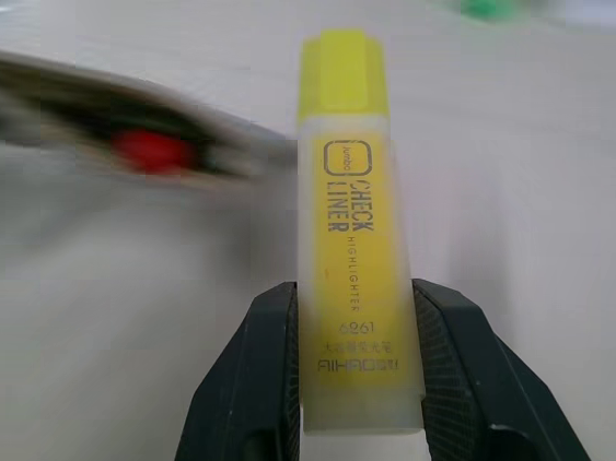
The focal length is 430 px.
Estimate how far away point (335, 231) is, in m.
0.10
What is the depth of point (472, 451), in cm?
6.0
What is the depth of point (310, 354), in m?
0.09
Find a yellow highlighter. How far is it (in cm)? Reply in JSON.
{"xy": [360, 368], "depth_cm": 8.3}
